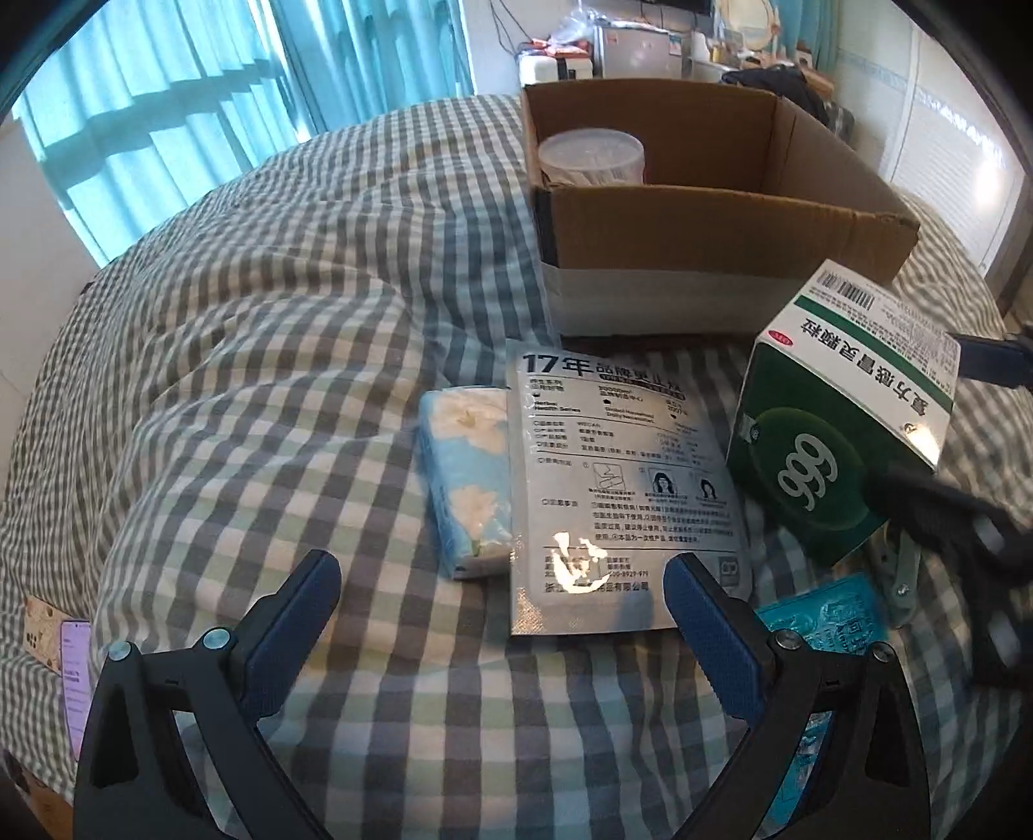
[INFO] closest between the checked bed cover and the cardboard box: The cardboard box.
[INFO] the lidded plastic cup or the silver pouch nearer camera: The silver pouch.
[INFO] camera depth of the blue floral tissue pack: 13.5 centimetres.
